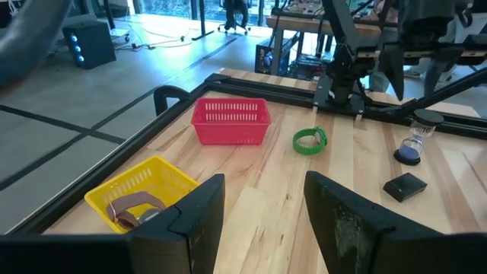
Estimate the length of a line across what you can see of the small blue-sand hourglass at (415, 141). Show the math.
Actual size ≈ 10.8 cm
Edge pixels: (404, 164), (431, 111)
Apparent size = √((431 - 404)² + (164 - 111)²) = 59 px
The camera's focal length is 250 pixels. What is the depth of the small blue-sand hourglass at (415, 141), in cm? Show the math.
Distance from the camera = focal length × actual size / apparent size = 250 × 10.8 / 59 = 45.8 cm
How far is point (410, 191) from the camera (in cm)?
39.2
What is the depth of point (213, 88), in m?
0.729
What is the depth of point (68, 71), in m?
3.132
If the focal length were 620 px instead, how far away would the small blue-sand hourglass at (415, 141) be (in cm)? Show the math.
Distance from the camera = focal length × actual size / apparent size = 620 × 10.8 / 59 = 113.5 cm
